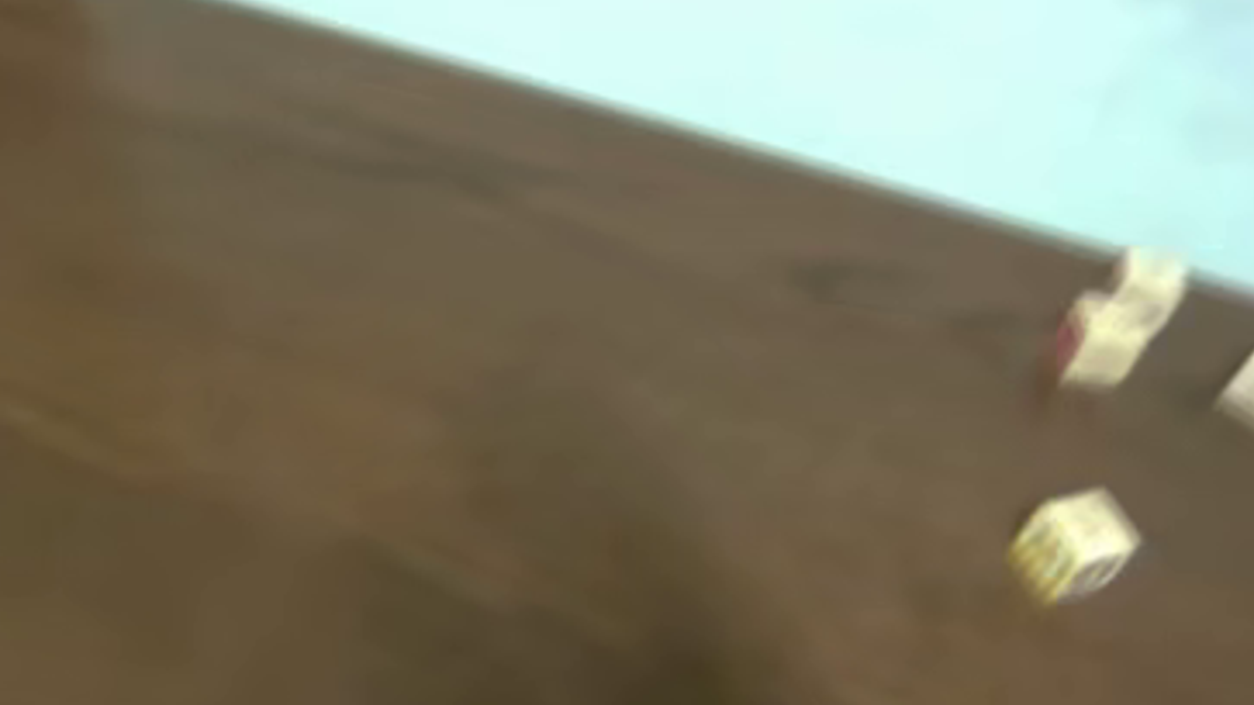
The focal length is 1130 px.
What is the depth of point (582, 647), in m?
0.443
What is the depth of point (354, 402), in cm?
51.7
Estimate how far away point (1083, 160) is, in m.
0.601
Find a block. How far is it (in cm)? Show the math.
Pixel: (1079, 537)
Opposite edges: (1021, 579), (1121, 512)
Apparent size = sqrt((1121 - 1021)^2 + (579 - 512)^2) = 120 px
Physical size: about 4.9 cm
Distance = focal length * physical size / apparent size = 1130 * 4.9 / 120 = 46.1 cm
